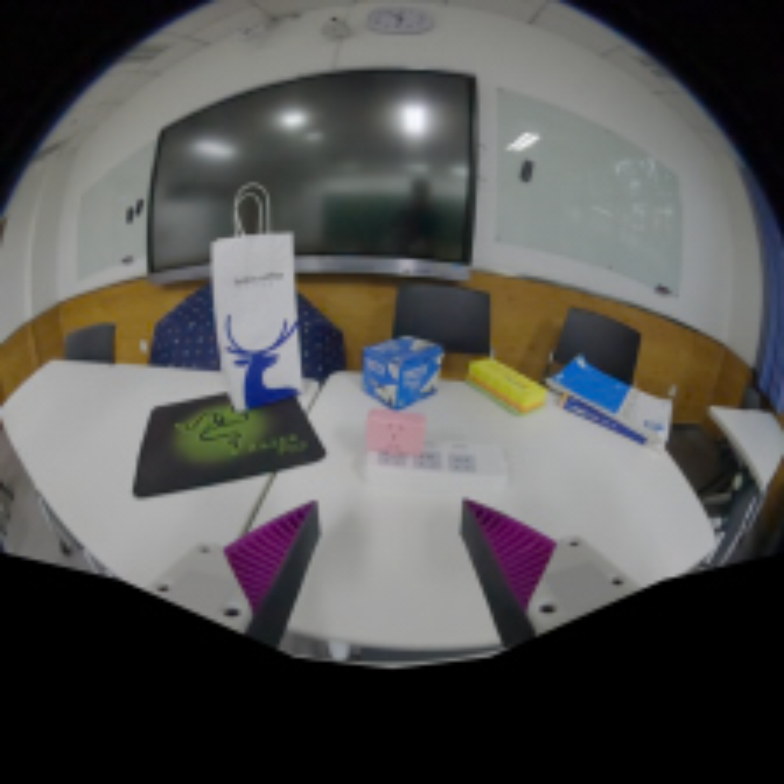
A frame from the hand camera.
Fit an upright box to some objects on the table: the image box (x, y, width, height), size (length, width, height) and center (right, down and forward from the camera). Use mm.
1. white power strip: [364, 441, 144, 49], [175, 61, 31], [57, 97, 376] mm

